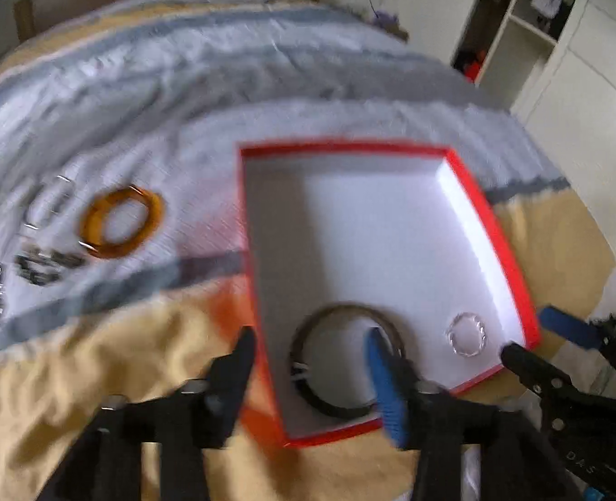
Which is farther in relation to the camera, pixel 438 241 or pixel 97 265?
pixel 438 241

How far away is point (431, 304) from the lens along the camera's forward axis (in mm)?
203

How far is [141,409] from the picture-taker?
2.61 inches

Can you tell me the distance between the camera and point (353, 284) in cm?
20.2

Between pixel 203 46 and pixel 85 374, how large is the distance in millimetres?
607

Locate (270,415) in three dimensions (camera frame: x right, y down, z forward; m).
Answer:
(-0.022, 0.096, 0.143)

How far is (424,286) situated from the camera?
20.9cm

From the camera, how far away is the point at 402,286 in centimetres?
20.7

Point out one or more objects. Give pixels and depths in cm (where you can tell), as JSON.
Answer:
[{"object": "dark brown bangle", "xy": [345, 361]}, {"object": "red box", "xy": [504, 243], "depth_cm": 20.0}]

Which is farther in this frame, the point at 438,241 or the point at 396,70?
the point at 396,70

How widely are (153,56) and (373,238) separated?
586 millimetres

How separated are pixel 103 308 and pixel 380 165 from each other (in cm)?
26.5

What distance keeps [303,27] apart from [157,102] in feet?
1.803

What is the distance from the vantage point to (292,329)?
178mm

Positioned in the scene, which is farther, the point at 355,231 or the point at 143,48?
the point at 143,48

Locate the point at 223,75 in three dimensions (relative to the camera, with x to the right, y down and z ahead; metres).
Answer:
(-0.129, -0.268, 0.352)

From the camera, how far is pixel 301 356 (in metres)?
0.168

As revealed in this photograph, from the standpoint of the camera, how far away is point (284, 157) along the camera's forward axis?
22.3 centimetres
